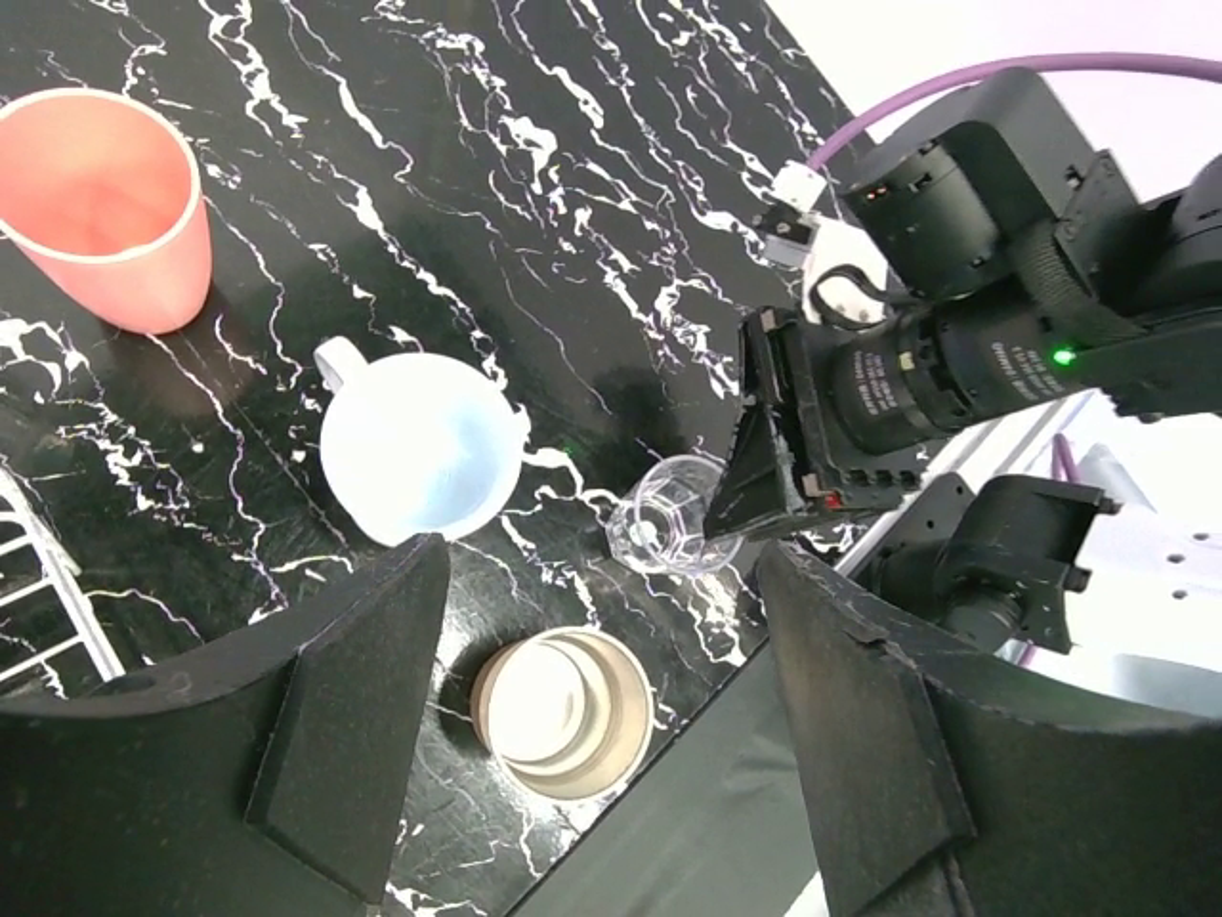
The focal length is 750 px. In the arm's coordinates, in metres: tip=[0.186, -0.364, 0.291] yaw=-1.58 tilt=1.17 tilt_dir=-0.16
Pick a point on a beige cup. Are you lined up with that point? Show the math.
Beige cup: at (562, 702)
Going straight down, the gripper lands at: (431, 633)
Offset right in the picture ≈ 0.070 m
Offset up in the picture ≈ -0.034 m
Picture right, in the arm's axes = (cos(yaw), sin(yaw)) = (cos(-1.58), sin(-1.58)) = (-0.009, -1.000)
Picture up, in the arm's axes = (-sin(yaw), cos(yaw)) = (1.000, -0.009)
Move = offset right × picture right + offset up × picture up = 0.070 × (-0.009, -1.000) + (-0.034) × (1.000, -0.009) = (-0.035, -0.070) m
Goal = tip + move = (0.186, -0.364) + (-0.035, -0.070) = (0.151, -0.434) m
Length of the move = √((-0.035)² + (-0.070)²) = 0.078 m
Lined up (within 0.02 m)? 0.078 ≥ 0.02, so no
